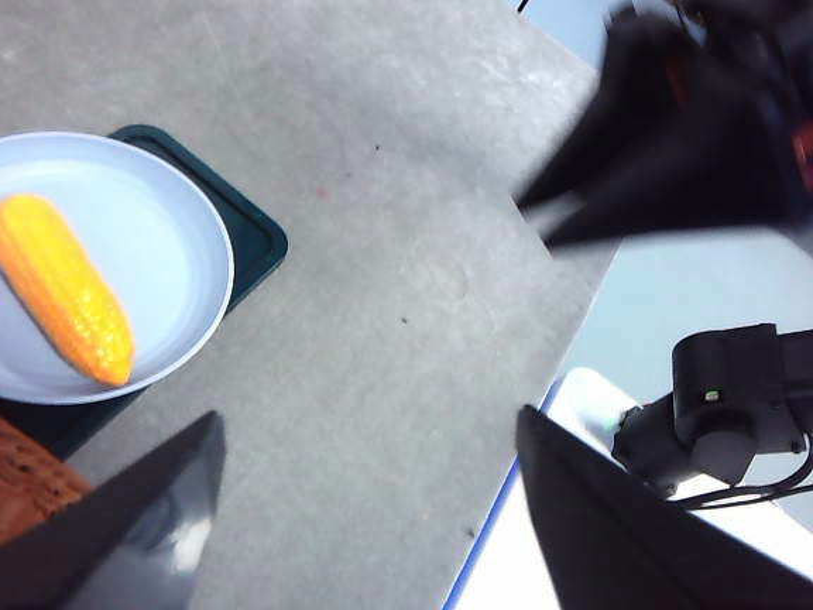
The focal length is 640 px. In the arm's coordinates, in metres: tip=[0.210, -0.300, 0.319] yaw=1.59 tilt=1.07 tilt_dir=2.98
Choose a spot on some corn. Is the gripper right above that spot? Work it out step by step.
Corn: at (58, 287)
Where the gripper would land: below the picture
Gap right in the picture ≈ -0.121 m
Gap up in the picture ≈ 0.186 m
Picture right, in the arm's axes = (cos(yaw), sin(yaw)) = (cos(1.59), sin(1.59)) = (-0.019, 1.000)
Picture up, in the arm's axes = (-sin(yaw), cos(yaw)) = (-1.000, -0.019)
Move = gap right · picture right + gap up · picture up = -0.121 · (-0.019, 1.000) + 0.186 · (-1.000, -0.019) = (-0.184, -0.125) m
Goal = tip + move = (0.210, -0.300) + (-0.184, -0.125) = (0.026, -0.425) m
Length of the move = √((-0.184)² + (-0.125)²) = 0.222 m
Lined up (within 0.02 m)? 0.222 ≥ 0.02, so no
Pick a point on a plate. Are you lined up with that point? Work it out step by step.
Plate: at (179, 208)
Where the gripper would land: below the picture
Gap right in the picture ≈ -0.066 m
Gap up in the picture ≈ 0.291 m
Picture right, in the arm's axes = (cos(yaw), sin(yaw)) = (cos(1.59), sin(1.59)) = (-0.019, 1.000)
Picture up, in the arm's axes = (-sin(yaw), cos(yaw)) = (-1.000, -0.019)
Move = gap right · picture right + gap up · picture up = -0.066 · (-0.019, 1.000) + 0.291 · (-1.000, -0.019) = (-0.290, -0.072) m
Goal = tip + move = (0.210, -0.300) + (-0.290, -0.072) = (-0.080, -0.372) m
Length of the move = √((-0.290)² + (-0.072)²) = 0.299 m
Lined up (within 0.02 m)? 0.299 ≥ 0.02, so no
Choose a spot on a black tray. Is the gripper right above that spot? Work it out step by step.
Black tray: at (250, 222)
Where the gripper would land: below the picture
Gap right in the picture ≈ -0.012 m
Gap up in the picture ≈ 0.299 m
Picture right, in the arm's axes = (cos(yaw), sin(yaw)) = (cos(1.59), sin(1.59)) = (-0.019, 1.000)
Picture up, in the arm's axes = (-sin(yaw), cos(yaw)) = (-1.000, -0.019)
Move = gap right · picture right + gap up · picture up = -0.012 · (-0.019, 1.000) + 0.299 · (-1.000, -0.019) = (-0.299, -0.018) m
Goal = tip + move = (0.210, -0.300) + (-0.299, -0.018) = (-0.089, -0.318) m
Length of the move = √((-0.299)² + (-0.018)²) = 0.300 m
Lined up (within 0.02 m)? 0.300 ≥ 0.02, so no
